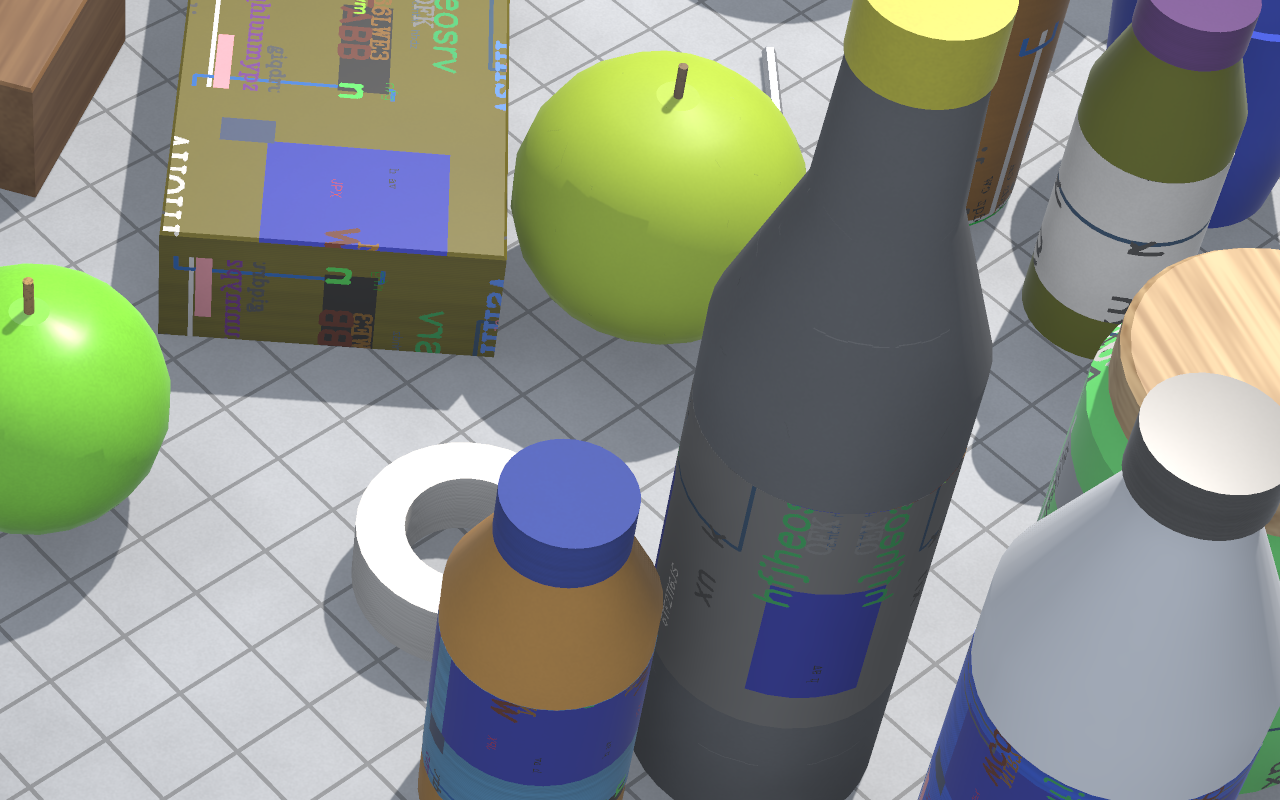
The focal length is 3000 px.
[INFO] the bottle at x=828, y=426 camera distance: 0.60 metres
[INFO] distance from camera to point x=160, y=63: 0.86 metres
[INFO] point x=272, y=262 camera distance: 0.77 metres
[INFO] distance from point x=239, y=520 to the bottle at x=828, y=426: 0.20 metres
